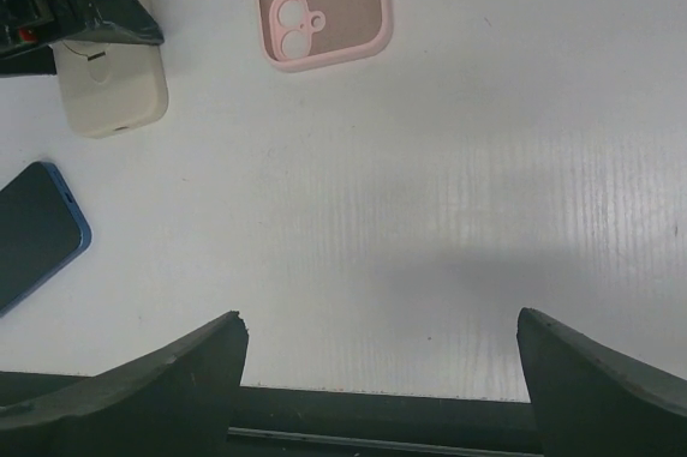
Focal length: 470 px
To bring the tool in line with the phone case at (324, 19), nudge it left.
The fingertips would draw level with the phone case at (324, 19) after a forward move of 18.9 centimeters.
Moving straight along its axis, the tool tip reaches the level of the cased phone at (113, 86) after 19.8 centimeters.
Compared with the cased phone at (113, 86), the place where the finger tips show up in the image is lower.
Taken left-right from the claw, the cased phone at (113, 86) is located 17.4 centimeters to the left.
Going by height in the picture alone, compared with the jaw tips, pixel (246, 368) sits lower.
